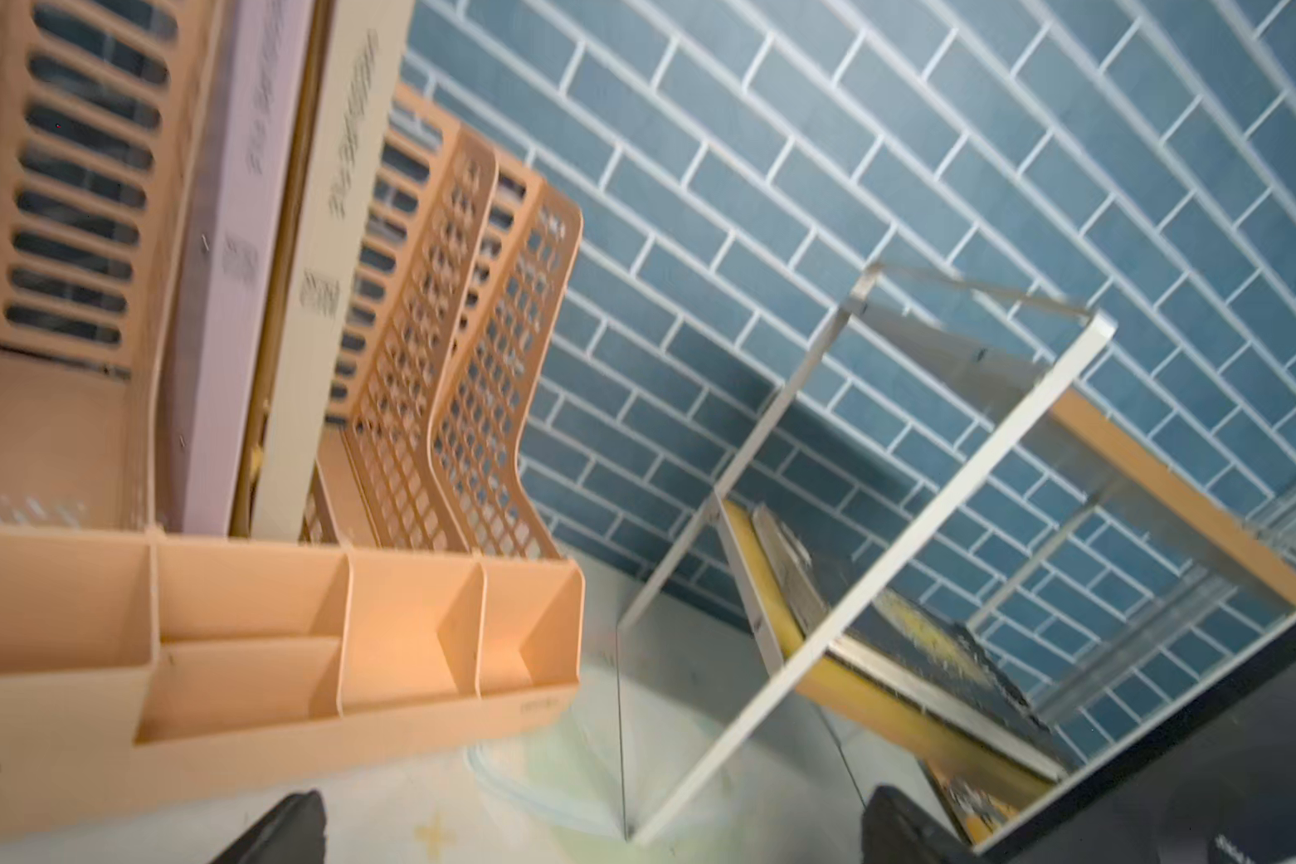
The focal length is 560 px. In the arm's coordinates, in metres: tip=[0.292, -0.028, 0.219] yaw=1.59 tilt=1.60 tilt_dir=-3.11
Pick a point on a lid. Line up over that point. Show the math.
Lid: at (1235, 766)
Spot straight below the gripper: below the picture
Offset right in the picture: about 0.304 m
Offset up in the picture: about 0.103 m
Picture right, in the arm's axes = (cos(yaw), sin(yaw)) = (cos(1.59), sin(1.59)) = (-0.019, 1.000)
Picture up, in the arm's axes = (-sin(yaw), cos(yaw)) = (-1.000, -0.019)
Move = offset right * picture right + offset up * picture up = 0.304 * (-0.019, 1.000) + 0.103 * (-1.000, -0.019) = (-0.109, 0.302) m
Target = tip + move = (0.292, -0.028) + (-0.109, 0.302) = (0.183, 0.274) m
Length of the move = sqrt((-0.109)^2 + 0.302^2) = 0.321 m
Lined up already (within 0.02 m)? 0.321 >= 0.02, so no
